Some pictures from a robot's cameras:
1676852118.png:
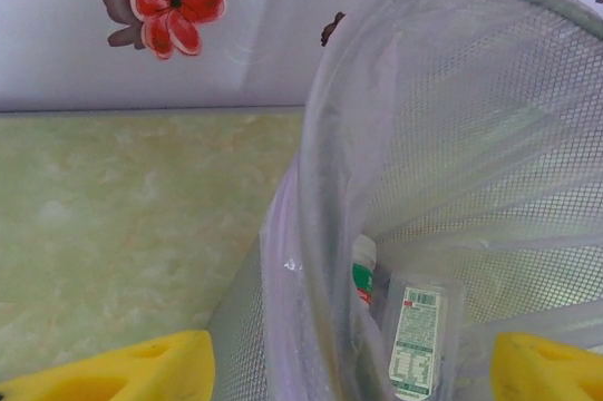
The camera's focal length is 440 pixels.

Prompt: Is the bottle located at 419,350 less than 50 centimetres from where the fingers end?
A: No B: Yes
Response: B

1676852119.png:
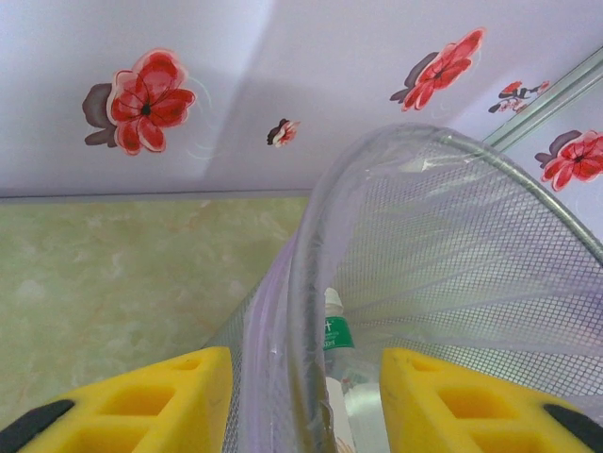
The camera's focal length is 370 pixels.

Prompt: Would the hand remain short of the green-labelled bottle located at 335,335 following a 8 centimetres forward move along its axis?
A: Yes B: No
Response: A

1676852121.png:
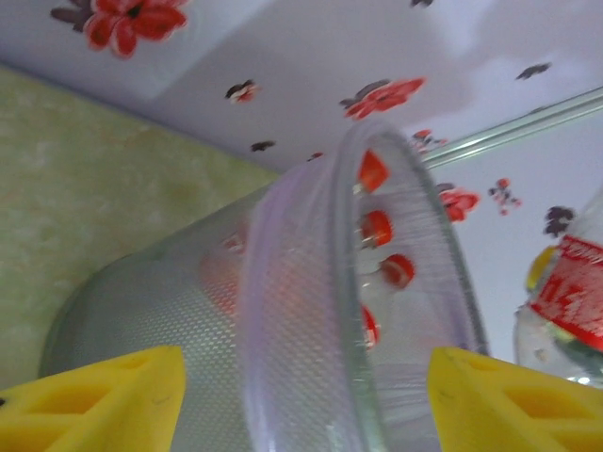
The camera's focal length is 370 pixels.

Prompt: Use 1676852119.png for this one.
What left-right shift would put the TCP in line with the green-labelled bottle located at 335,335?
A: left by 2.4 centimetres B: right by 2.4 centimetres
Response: B

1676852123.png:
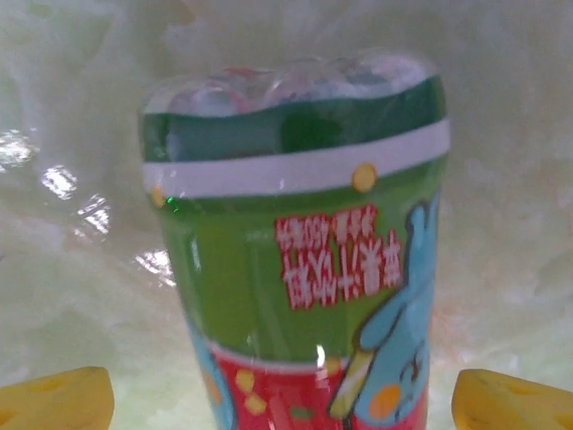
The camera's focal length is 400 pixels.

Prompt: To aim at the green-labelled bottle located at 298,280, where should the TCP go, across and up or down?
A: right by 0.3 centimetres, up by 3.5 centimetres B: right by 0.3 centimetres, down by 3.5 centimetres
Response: A

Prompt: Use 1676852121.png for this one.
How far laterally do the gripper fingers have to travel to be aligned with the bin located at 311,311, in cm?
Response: Right by 0.2 centimetres.

